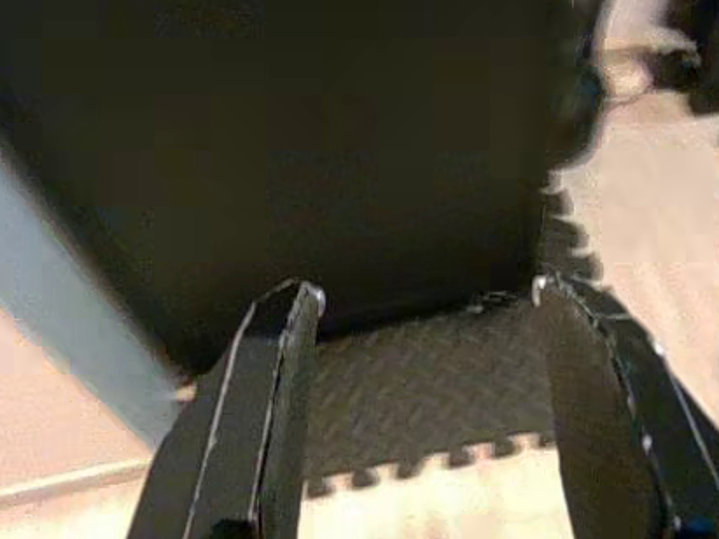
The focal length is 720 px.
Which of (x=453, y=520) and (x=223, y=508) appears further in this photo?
(x=453, y=520)

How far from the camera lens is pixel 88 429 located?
838mm

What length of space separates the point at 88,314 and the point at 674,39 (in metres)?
0.893

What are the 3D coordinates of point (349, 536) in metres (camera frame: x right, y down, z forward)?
(-0.010, 0.305, 0.842)

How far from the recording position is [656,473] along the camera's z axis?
7.1 cm

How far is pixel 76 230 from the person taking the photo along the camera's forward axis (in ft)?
2.351

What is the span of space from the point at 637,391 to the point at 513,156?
717 mm

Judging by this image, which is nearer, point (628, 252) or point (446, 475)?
point (446, 475)

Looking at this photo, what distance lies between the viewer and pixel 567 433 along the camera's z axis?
97 millimetres

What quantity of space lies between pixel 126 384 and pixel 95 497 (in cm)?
18.9

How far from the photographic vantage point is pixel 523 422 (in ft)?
2.898

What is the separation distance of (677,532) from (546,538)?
0.809 meters

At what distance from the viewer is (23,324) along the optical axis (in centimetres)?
67.6

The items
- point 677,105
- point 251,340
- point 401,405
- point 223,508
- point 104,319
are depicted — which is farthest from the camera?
point 677,105

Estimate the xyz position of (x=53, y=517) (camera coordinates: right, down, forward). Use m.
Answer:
(-0.379, 0.307, 0.924)

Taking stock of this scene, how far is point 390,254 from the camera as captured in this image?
835 millimetres

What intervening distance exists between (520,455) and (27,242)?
590mm

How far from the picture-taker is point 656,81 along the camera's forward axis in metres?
1.120

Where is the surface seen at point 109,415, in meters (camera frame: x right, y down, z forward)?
(-0.275, 0.161, 0.815)

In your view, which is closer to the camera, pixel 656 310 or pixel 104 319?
pixel 104 319

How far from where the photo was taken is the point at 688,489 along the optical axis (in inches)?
2.73

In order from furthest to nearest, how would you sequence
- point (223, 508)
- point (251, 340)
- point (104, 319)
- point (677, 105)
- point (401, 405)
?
1. point (677, 105)
2. point (401, 405)
3. point (104, 319)
4. point (251, 340)
5. point (223, 508)

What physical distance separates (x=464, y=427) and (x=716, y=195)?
51.5 centimetres
